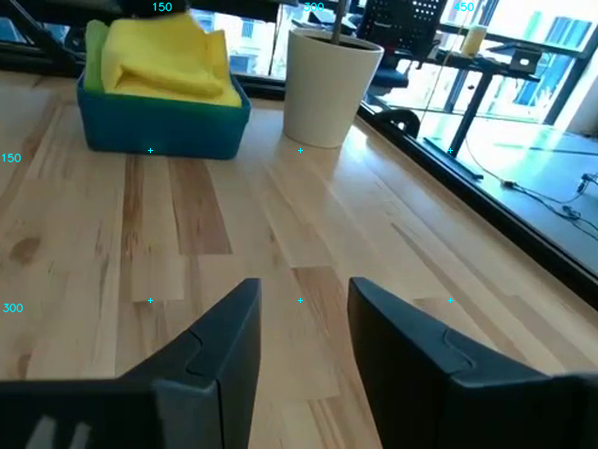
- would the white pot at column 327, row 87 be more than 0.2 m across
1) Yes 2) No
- 2)
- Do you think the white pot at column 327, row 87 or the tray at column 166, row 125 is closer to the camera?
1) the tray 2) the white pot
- 1)
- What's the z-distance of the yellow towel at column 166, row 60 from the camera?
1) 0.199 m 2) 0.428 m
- 2)
